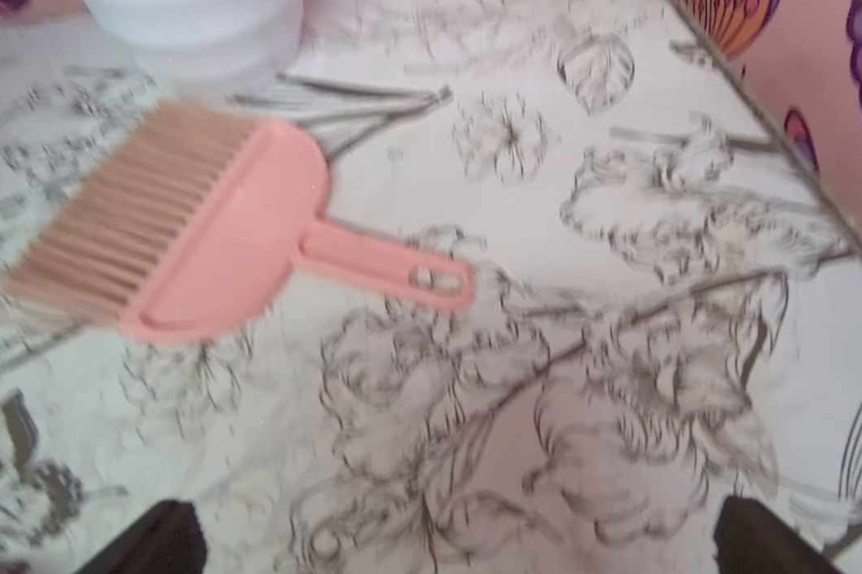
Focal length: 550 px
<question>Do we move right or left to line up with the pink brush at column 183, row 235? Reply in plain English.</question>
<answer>The side of the gripper that the pink brush is on is the left.</answer>
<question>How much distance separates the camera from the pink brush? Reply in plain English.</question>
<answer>Looking through the camera, the pink brush is about 24.5 cm away.</answer>
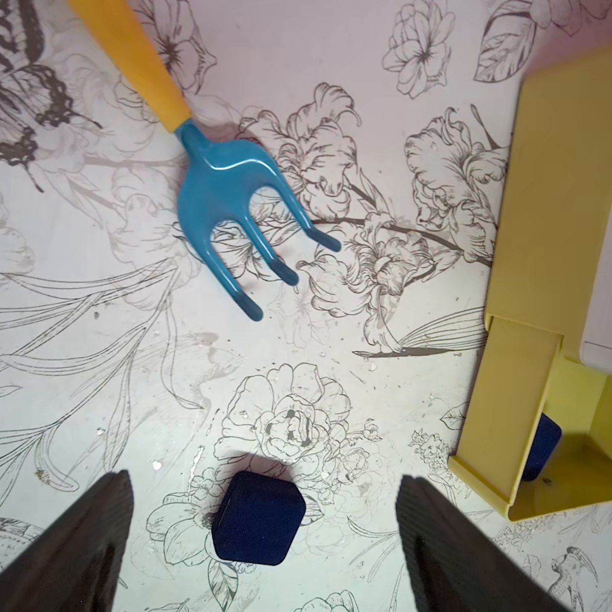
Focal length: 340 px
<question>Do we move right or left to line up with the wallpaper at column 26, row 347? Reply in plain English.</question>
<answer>The side of the gripper that the wallpaper at column 26, row 347 is on is the left.</answer>
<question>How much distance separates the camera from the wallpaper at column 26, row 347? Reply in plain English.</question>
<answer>Looking through the camera, the wallpaper at column 26, row 347 is about 20.0 cm away.</answer>
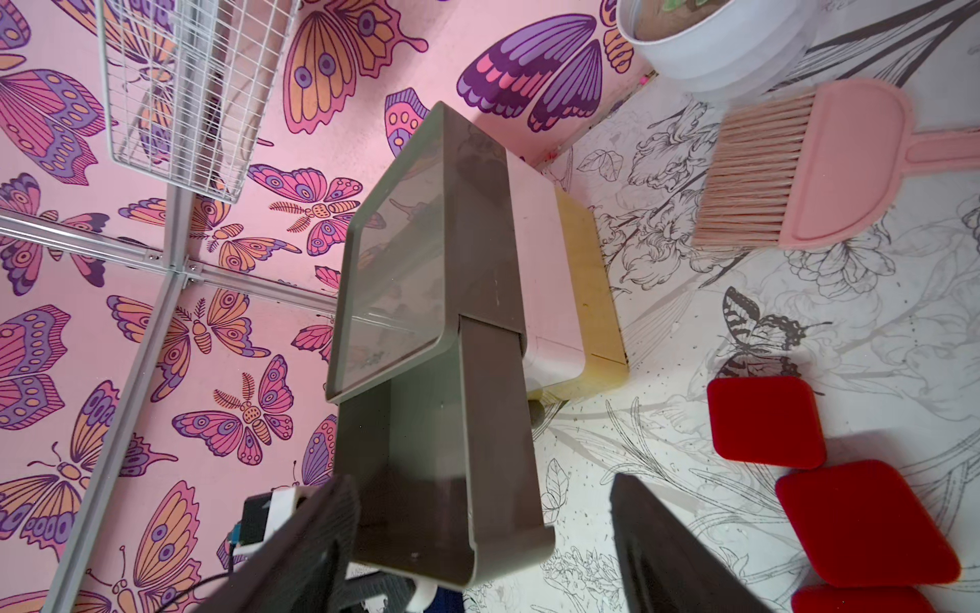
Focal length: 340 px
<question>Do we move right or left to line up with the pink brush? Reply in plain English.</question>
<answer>The side of the gripper that the pink brush is on is the right.</answer>
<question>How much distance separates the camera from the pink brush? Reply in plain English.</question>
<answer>Looking through the camera, the pink brush is about 25.3 cm away.</answer>
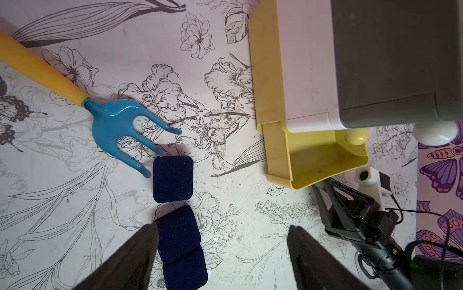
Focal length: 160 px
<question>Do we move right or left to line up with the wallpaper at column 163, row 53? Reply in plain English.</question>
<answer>The side of the gripper that the wallpaper at column 163, row 53 is on is the left.</answer>
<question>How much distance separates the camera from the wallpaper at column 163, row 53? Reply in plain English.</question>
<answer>Looking through the camera, the wallpaper at column 163, row 53 is about 23.9 cm away.</answer>
